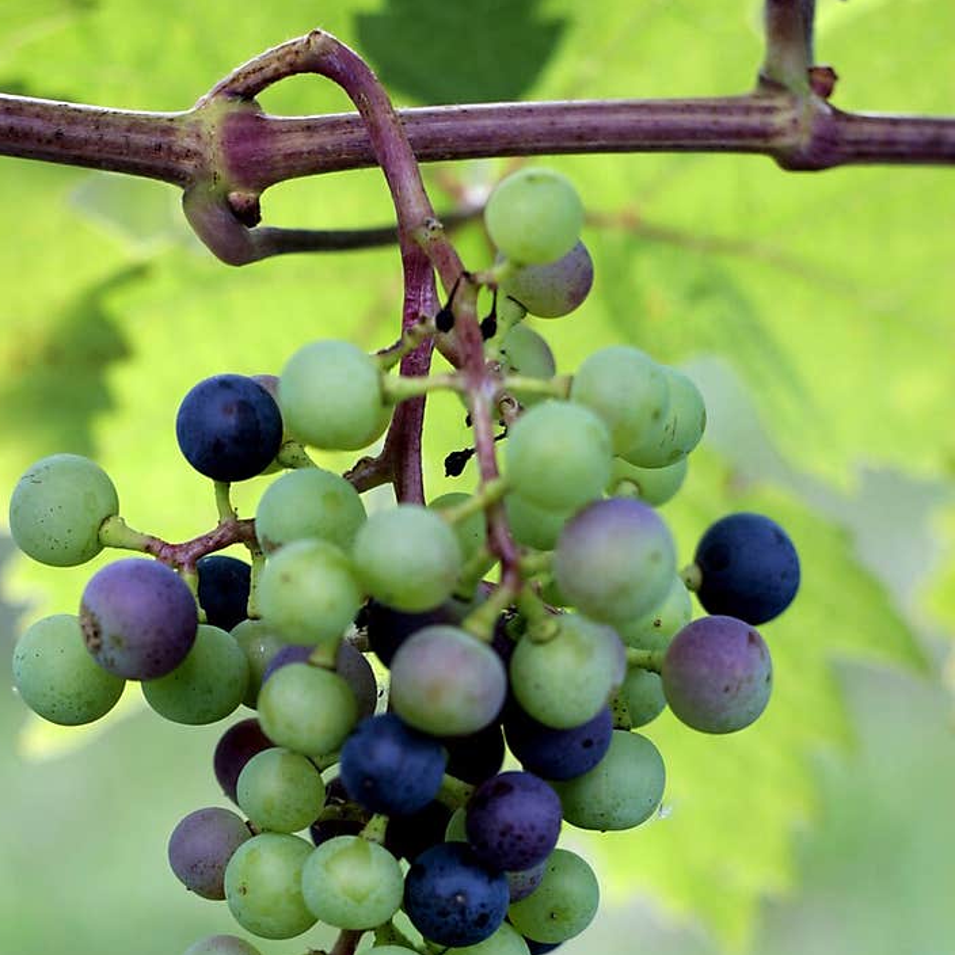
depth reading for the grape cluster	28.2 cm
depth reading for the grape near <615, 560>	27.3 cm
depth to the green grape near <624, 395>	28.8 cm
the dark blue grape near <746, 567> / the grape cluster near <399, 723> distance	5.6 cm
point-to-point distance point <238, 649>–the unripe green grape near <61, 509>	2.6 cm
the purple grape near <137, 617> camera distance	29.4 cm
